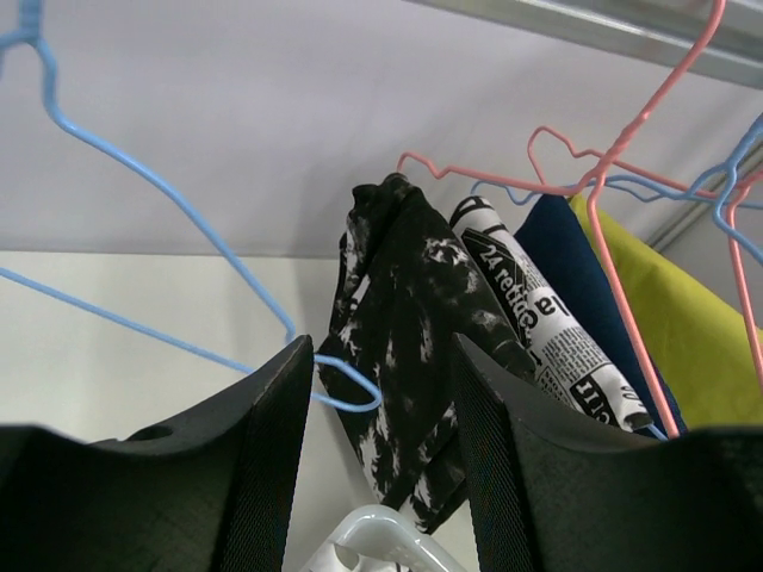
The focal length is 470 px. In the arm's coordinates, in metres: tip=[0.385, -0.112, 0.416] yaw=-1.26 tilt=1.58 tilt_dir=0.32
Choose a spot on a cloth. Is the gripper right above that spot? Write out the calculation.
Cloth: pixel (411, 288)
Where the gripper would land: (270, 567)
Gap right in the image ≈ 0.064 m
Gap up in the image ≈ 0.153 m
Image right, in the arm's axes = (cos(yaw), sin(yaw)) = (cos(-1.26), sin(-1.26)) = (0.306, -0.952)
Image up, in the arm's axes = (-sin(yaw), cos(yaw)) = (0.952, 0.306)
Move = gap right · image right + gap up · image up = 0.064 · (0.306, -0.952) + 0.153 · (0.952, 0.306) = (0.165, -0.014) m
Goal = tip + move = (0.385, -0.112) + (0.165, -0.014) = (0.550, -0.126) m
Length of the move = √(0.165² + (-0.014)²) = 0.166 m
Lined up (within 0.02 m)? 0.166 ≥ 0.02, so no
